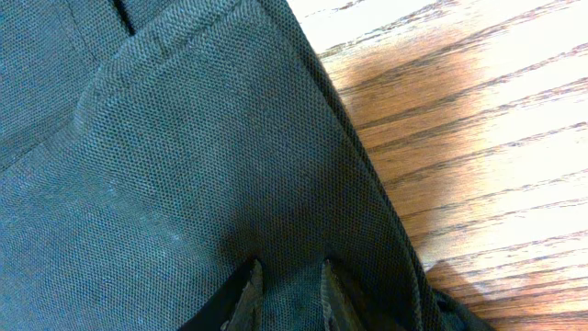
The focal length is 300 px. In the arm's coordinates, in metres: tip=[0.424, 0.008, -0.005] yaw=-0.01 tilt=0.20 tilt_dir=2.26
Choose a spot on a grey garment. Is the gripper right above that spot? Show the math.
Grey garment: at (190, 168)
Spot straight below the gripper: (290, 273)
Gap right in the image ≈ -0.030 m
Gap up in the image ≈ 0.034 m
Image right, in the arm's axes = (cos(yaw), sin(yaw)) = (cos(-0.01), sin(-0.01)) = (1.000, -0.010)
Image up, in the arm's axes = (-sin(yaw), cos(yaw)) = (0.010, 1.000)
Move = gap right × image right + gap up × image up = -0.030 × (1.000, -0.010) + 0.034 × (0.010, 1.000) = (-0.030, 0.034) m
New position = tip + move = (0.424, 0.008) + (-0.030, 0.034) = (0.394, 0.042) m
Distance to move = √((-0.030)² + 0.034²) = 0.045 m
Lined up (within 0.02 m)? 0.045 ≥ 0.02, so no
